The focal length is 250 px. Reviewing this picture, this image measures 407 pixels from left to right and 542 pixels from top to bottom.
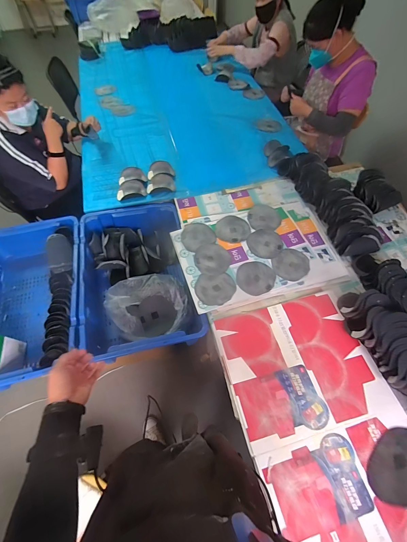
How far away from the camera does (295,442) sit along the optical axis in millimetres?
725

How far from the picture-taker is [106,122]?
63.50 inches

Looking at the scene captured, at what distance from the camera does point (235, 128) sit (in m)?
1.66

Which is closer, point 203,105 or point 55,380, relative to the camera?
point 55,380

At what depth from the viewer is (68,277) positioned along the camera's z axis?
3.326 ft

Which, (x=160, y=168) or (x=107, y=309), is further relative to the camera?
(x=160, y=168)

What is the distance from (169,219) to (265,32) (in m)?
2.11

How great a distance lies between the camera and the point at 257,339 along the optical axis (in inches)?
34.17

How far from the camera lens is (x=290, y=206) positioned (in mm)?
1257

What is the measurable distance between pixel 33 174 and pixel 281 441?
5.206ft

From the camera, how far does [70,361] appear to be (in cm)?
56.6

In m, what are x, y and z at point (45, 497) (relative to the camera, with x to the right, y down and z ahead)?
(-0.243, 0.347, 0.391)

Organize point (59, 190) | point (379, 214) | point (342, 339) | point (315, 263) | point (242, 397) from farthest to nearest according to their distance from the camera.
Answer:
1. point (59, 190)
2. point (379, 214)
3. point (315, 263)
4. point (342, 339)
5. point (242, 397)

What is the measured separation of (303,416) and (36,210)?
160.3 cm

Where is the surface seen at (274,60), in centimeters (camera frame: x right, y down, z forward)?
(62.5, -185.2, 223.6)

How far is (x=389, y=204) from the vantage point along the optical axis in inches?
47.14

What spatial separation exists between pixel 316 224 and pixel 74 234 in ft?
3.55

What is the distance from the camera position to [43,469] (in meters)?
0.41

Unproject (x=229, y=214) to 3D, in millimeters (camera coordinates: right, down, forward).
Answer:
(119, -265, 1185)

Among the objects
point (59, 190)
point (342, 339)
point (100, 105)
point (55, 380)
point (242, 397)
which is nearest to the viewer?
point (55, 380)

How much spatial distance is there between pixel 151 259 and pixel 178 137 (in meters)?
0.80

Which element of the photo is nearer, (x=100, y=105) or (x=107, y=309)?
(x=107, y=309)

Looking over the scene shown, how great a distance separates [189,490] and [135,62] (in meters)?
2.76
